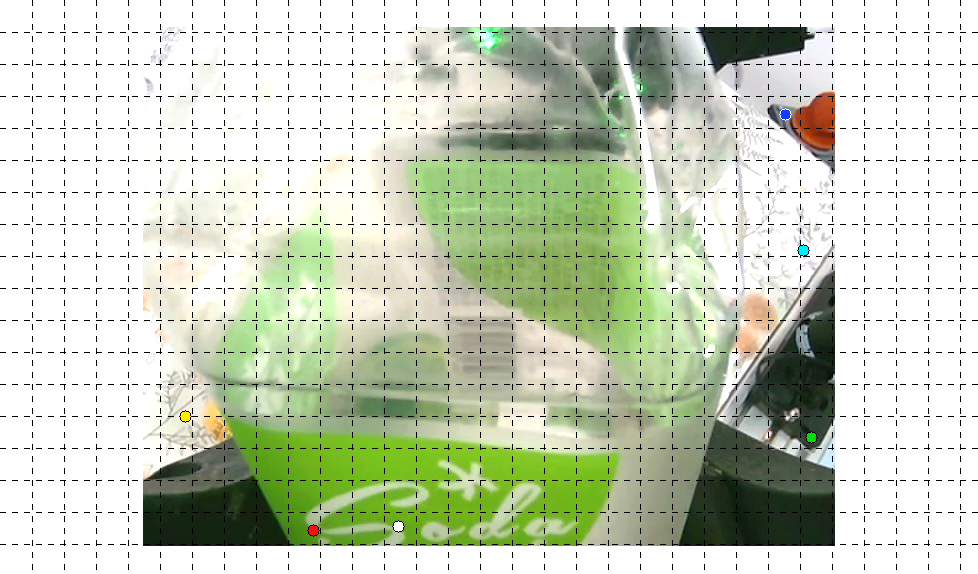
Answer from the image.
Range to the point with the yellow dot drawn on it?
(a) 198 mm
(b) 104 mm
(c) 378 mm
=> c
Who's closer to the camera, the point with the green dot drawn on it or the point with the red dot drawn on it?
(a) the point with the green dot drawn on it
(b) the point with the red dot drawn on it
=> b
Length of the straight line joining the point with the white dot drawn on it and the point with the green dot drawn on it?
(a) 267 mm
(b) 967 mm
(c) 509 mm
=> c
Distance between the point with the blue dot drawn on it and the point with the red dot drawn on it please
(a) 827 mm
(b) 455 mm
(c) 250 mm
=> a
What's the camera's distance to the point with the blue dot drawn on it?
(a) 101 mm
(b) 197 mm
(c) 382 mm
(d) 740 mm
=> d
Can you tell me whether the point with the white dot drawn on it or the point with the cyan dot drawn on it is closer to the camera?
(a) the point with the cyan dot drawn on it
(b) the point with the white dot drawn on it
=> b
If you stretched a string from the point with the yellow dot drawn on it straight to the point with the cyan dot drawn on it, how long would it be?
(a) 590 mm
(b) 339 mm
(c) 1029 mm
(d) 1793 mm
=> a
